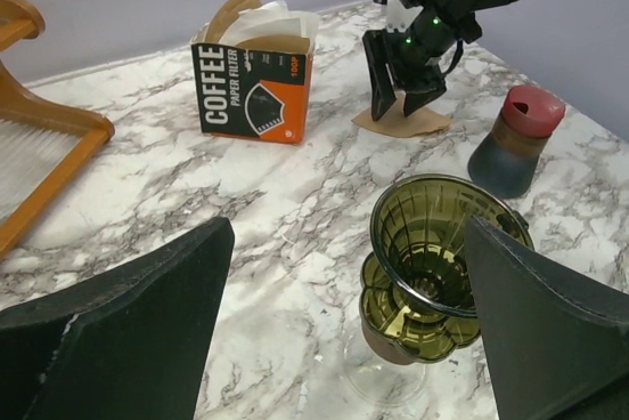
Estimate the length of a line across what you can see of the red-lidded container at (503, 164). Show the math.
Real size ~ 6.6 cm
Opposite edges: (492, 129), (540, 153)
Size in pixels = sqrt((540 - 492)**2 + (153 - 129)**2) = 54 px
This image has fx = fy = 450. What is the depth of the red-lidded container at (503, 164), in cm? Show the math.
Depth = focal length * real size / size in pixels = 450 * 6.6 / 54 = 55.0 cm
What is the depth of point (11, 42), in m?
0.427
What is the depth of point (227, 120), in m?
0.579
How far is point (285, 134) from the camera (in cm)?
59.5
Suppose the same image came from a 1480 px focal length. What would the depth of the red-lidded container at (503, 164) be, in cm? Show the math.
Depth = focal length * real size / size in pixels = 1480 * 6.6 / 54 = 180.9 cm
